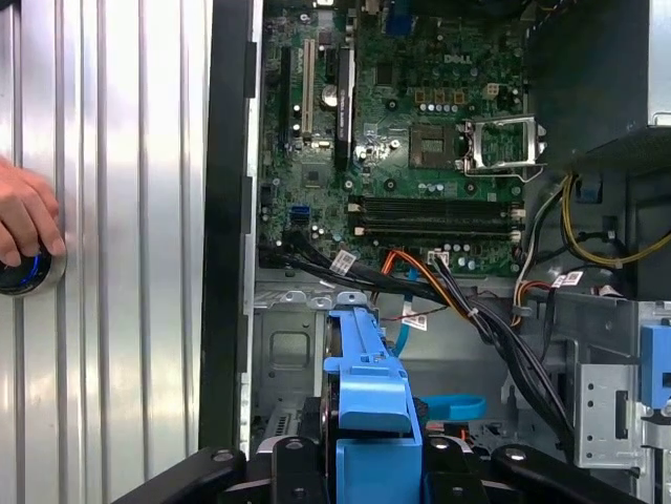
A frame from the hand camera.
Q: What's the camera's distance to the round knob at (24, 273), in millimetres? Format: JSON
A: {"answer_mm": 360}
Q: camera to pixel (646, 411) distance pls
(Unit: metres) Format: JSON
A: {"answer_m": 0.240}
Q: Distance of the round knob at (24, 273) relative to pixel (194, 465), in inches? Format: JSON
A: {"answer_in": 13.8}
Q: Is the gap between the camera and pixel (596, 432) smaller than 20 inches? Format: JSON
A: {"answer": true}
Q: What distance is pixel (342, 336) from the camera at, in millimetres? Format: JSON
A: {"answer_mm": 173}
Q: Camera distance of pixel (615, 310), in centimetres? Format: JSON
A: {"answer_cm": 26.0}
